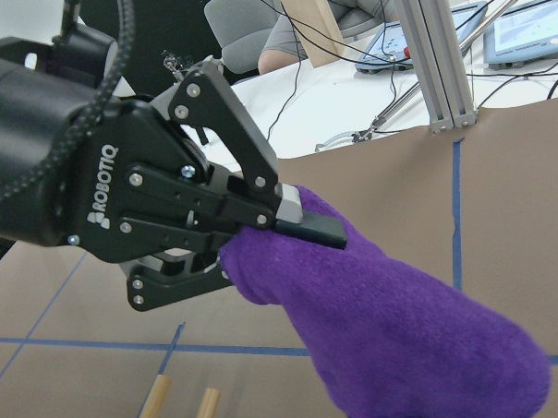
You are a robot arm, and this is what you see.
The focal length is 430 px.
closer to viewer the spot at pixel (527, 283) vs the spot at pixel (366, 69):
the spot at pixel (527, 283)
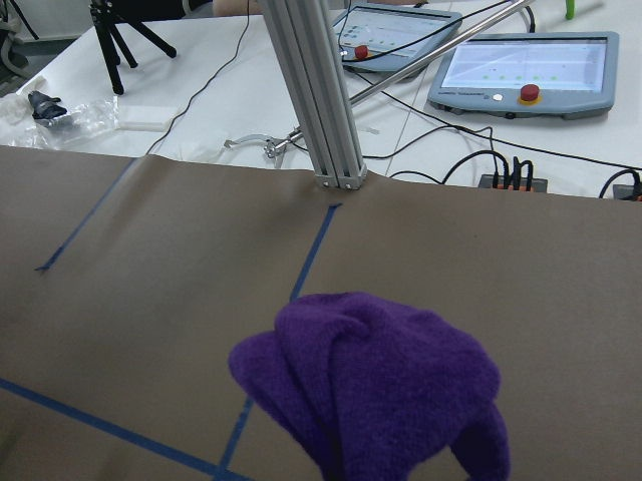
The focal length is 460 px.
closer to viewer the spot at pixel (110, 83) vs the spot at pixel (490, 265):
the spot at pixel (490, 265)
